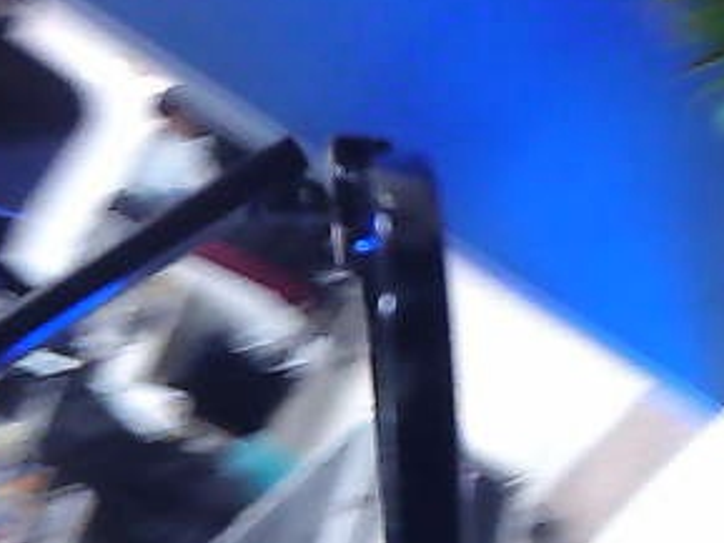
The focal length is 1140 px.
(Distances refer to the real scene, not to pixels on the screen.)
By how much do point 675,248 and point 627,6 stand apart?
5.42 inches

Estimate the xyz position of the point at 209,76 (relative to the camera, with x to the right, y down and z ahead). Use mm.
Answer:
(-75, -96, 594)

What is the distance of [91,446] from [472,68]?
327.0 centimetres

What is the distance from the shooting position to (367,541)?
2.15 metres

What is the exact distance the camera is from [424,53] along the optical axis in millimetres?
575

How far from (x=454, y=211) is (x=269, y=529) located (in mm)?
2218

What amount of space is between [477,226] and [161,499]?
316.5 cm

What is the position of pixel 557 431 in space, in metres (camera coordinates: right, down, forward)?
(0.491, 0.403, 2.824)

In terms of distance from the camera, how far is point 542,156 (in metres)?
0.59

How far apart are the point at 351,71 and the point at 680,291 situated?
0.22 meters

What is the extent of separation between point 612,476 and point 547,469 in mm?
338

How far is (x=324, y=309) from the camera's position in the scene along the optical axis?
5.20m

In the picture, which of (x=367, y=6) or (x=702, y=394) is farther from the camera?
(x=702, y=394)

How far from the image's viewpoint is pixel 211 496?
364.5cm

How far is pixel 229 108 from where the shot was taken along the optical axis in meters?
0.60

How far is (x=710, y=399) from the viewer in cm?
66.3

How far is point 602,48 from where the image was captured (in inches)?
22.16

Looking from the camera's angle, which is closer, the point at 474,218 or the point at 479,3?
the point at 479,3

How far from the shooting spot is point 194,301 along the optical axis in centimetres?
507.5

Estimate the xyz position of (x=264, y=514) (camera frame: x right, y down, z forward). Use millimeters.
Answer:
(-245, 608, 2856)
